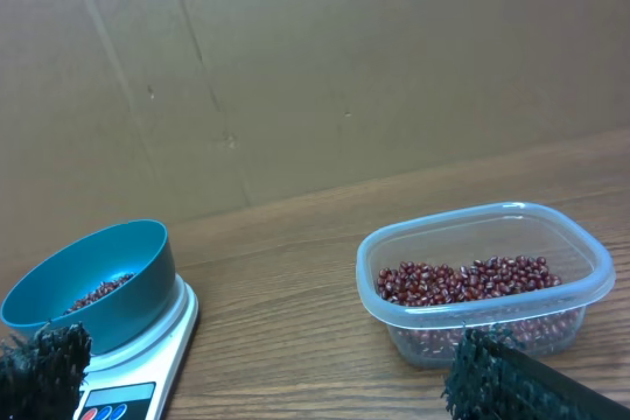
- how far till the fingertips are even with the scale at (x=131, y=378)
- 0.171 metres
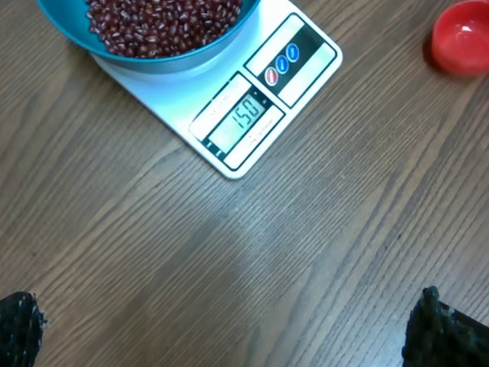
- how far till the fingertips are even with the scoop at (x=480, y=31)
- 0.304 metres
